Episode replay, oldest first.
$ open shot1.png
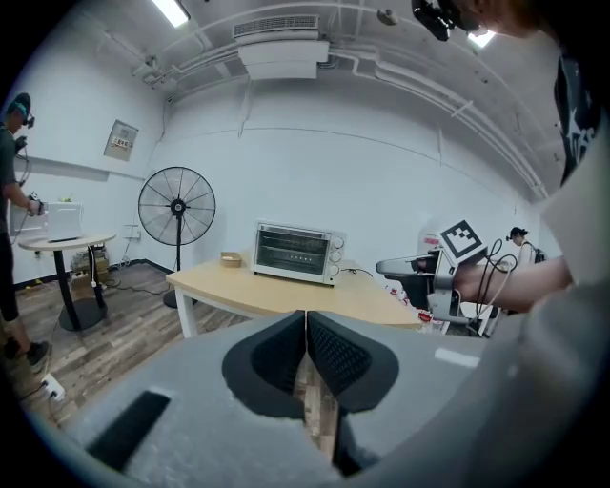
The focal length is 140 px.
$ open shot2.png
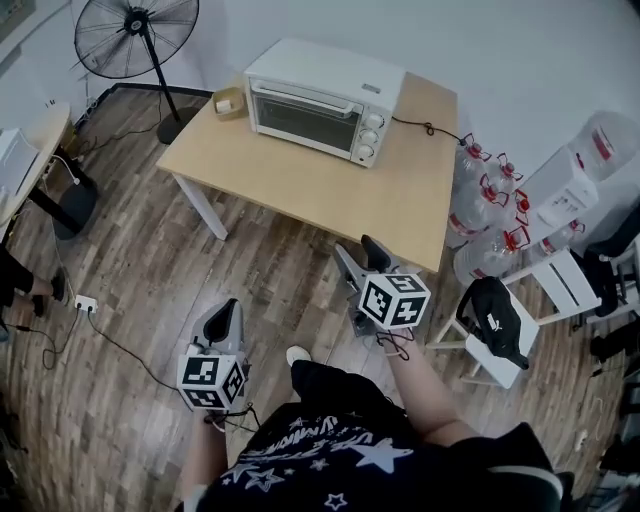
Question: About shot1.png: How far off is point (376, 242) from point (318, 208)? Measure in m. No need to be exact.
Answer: 0.7 m

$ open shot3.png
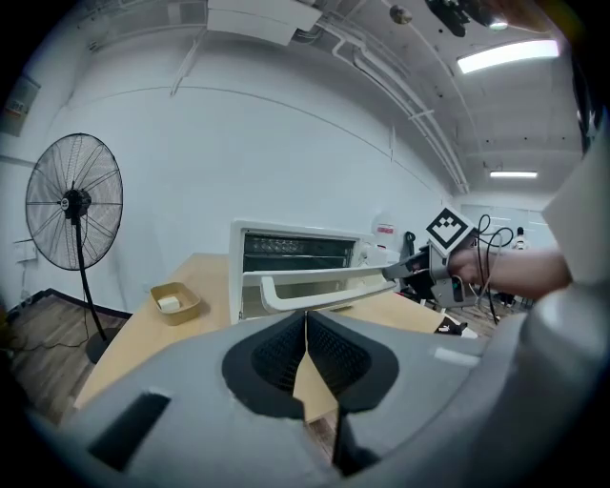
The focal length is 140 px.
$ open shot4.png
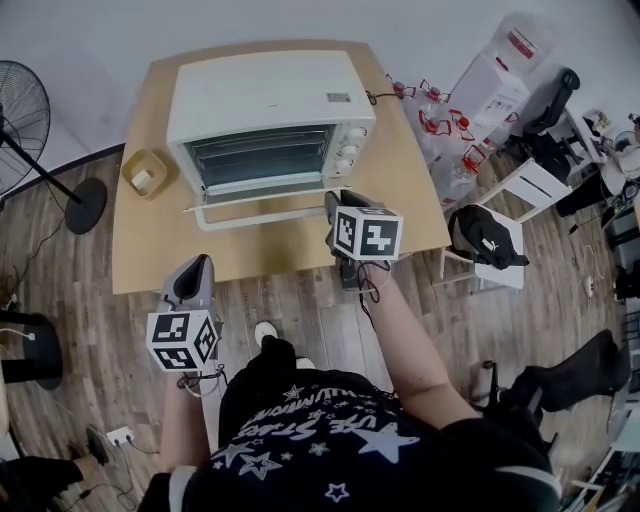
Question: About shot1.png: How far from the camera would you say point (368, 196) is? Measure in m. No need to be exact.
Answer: 1.4 m

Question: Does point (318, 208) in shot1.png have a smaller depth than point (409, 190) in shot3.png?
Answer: yep

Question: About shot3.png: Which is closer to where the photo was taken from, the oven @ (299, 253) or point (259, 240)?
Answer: point (259, 240)

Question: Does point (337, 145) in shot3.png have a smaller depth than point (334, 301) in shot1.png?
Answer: nope

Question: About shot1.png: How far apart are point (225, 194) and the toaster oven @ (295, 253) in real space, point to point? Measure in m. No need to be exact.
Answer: 1.4 m

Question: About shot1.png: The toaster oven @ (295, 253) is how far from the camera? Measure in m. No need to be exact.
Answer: 0.7 m

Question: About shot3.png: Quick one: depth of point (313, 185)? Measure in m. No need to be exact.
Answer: 1.3 m

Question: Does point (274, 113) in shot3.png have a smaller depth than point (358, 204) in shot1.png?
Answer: yep

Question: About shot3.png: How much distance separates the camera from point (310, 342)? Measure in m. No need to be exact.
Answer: 0.1 m

